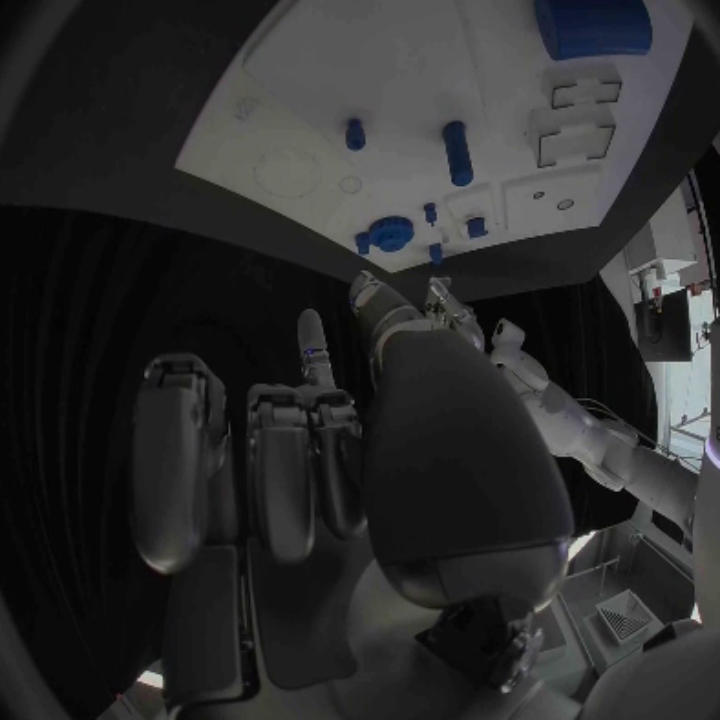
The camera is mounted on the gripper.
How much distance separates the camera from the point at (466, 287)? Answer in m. 0.609
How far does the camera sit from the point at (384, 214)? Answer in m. 0.279
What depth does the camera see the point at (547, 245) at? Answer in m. 0.347
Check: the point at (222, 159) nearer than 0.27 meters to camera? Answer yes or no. yes
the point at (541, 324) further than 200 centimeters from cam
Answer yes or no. no
